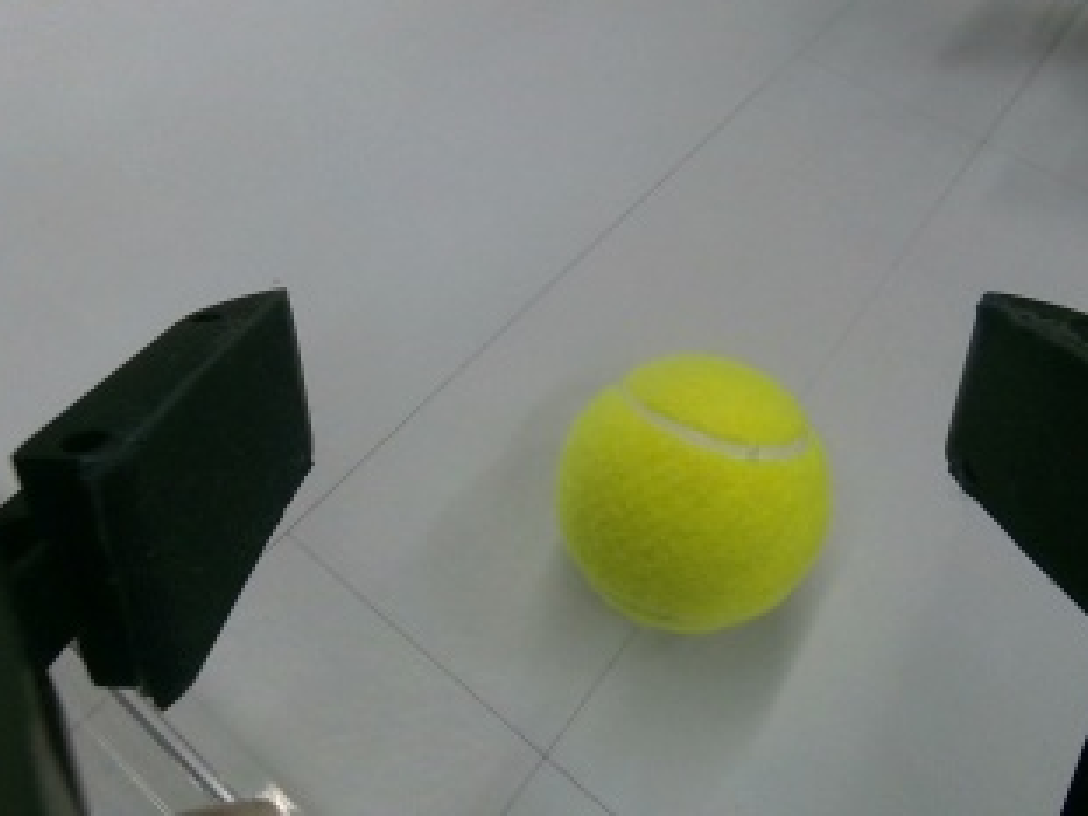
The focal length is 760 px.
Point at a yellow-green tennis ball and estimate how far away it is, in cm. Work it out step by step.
Pixel: (690, 460)
Opposite edges: (694, 355), (694, 632)
Size in pixels = 632 - 355 = 277 px
Physical size ≈ 6.4 cm
Depth = focal length × physical size / size in pixels = 760 × 6.4 / 277 = 17.6 cm
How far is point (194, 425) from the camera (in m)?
0.074
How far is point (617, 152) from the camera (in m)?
0.309
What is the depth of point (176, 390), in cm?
7.2
